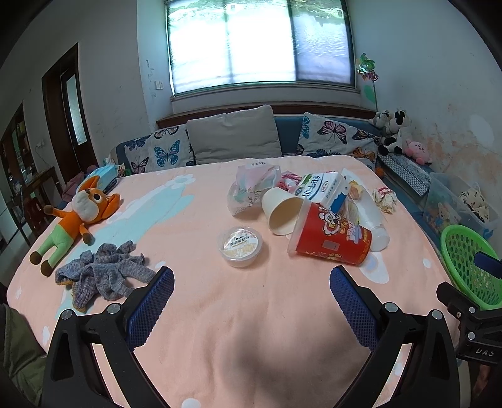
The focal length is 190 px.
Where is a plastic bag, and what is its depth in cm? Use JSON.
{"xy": [247, 188], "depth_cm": 32.7}
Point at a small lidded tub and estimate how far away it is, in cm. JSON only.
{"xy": [240, 246], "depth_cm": 27.8}
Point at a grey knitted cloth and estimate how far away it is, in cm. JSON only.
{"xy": [100, 276], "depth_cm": 22.7}
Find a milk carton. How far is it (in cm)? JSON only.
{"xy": [323, 188], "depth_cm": 29.2}
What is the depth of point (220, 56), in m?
1.53
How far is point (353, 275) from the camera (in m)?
0.25
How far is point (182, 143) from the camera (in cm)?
123.1
